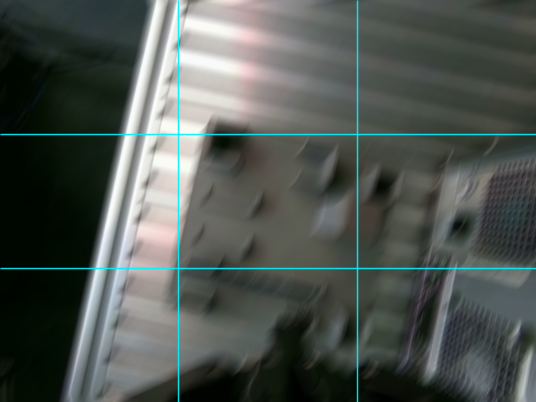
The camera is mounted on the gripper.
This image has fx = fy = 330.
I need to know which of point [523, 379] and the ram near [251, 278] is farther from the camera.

ram near [251, 278]

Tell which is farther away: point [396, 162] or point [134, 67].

point [134, 67]

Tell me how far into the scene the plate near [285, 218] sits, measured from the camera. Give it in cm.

36.0

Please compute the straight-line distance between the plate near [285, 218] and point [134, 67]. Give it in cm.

113.8

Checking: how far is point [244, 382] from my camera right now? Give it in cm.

11.1

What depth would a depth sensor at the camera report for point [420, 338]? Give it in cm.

32.8

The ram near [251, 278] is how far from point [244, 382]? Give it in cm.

24.0

